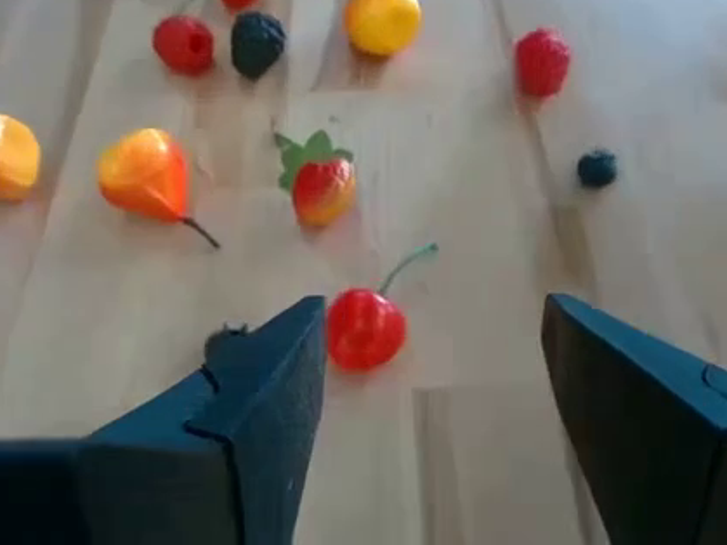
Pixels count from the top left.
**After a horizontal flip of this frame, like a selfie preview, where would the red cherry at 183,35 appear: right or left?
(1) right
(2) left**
1

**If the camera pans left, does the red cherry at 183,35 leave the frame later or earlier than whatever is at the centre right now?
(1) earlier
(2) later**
2

